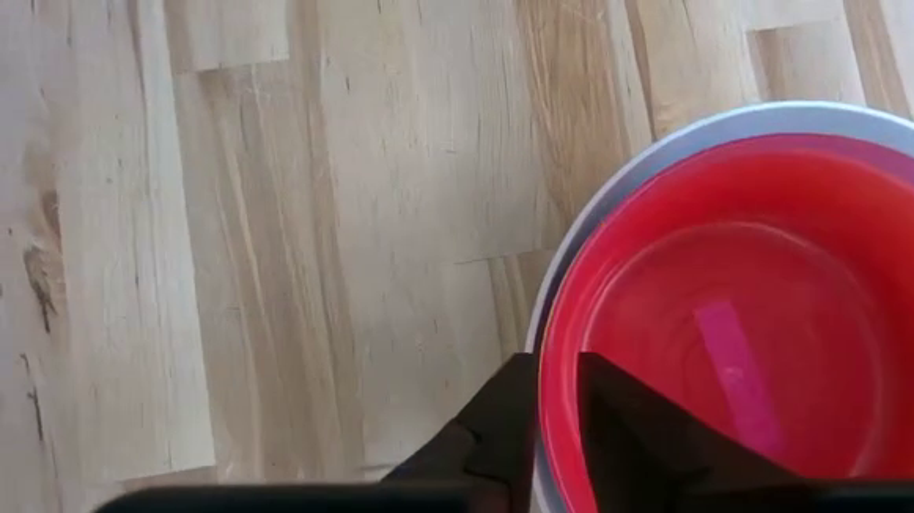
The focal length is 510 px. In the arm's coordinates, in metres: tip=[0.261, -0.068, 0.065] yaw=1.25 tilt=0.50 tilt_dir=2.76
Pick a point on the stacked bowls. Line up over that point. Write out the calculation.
Stacked bowls: pixel (755, 329)
Going straight down, the gripper lands at: (536, 366)
Gap right in the image ≈ 0.064 m
Gap up in the image ≈ 0.012 m
Image right, in the arm's axes = (cos(yaw), sin(yaw)) = (cos(1.25), sin(1.25)) = (0.315, 0.949)
Image up, in the arm's axes = (-sin(yaw), cos(yaw)) = (-0.949, 0.315)
Move = gap right × image right + gap up × image up = 0.064 × (0.315, 0.949) + 0.012 × (-0.949, 0.315) = (0.009, 0.065) m
New position = tip + move = (0.261, -0.068) + (0.009, 0.065) = (0.270, -0.003) m
Distance to move = √(0.009² + 0.065²) = 0.066 m
Already lined up (within 0.02 m)? 0.066 ≥ 0.02, so no
